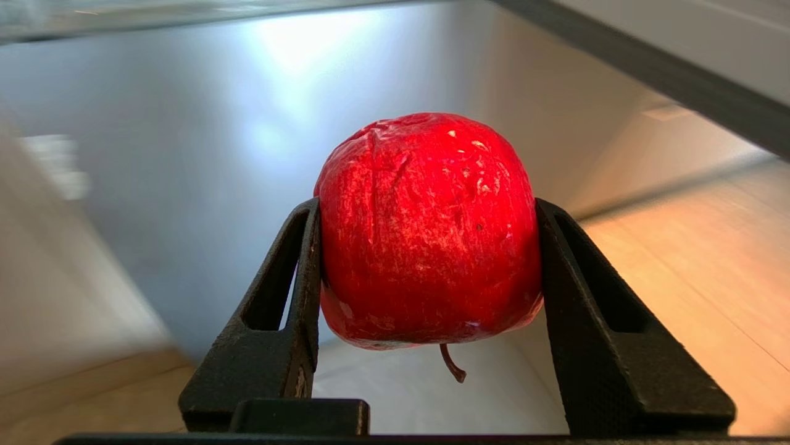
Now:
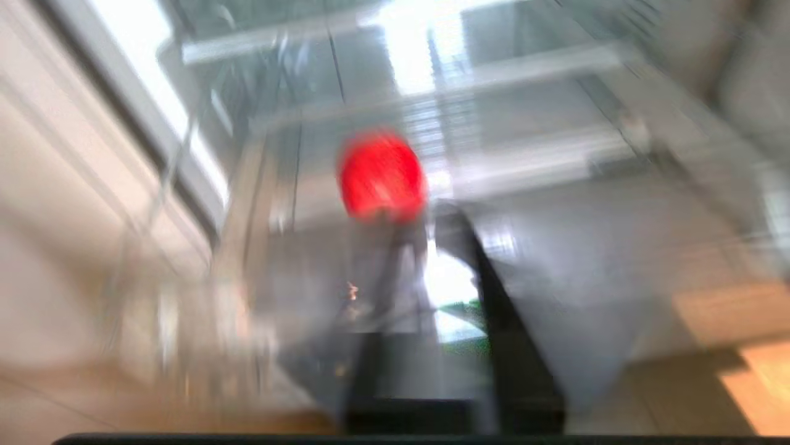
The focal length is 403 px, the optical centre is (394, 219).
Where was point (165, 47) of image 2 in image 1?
out of view
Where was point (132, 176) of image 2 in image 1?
out of view
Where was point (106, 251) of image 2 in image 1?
out of view
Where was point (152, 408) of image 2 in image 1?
out of view
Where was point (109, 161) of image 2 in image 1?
out of view
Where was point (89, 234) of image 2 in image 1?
out of view
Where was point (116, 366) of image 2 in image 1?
out of view
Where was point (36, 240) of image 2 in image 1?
out of view
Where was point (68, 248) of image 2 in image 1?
out of view
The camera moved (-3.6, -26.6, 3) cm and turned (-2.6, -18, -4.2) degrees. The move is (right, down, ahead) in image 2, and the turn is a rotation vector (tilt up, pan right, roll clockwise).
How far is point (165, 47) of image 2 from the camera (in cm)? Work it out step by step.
Match in image 1: out of view, so can't triangulate
Estimated depth: about 36.5 cm
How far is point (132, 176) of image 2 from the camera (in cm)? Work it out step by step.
Match in image 1: out of view, so can't triangulate
Estimated depth: about 45.6 cm
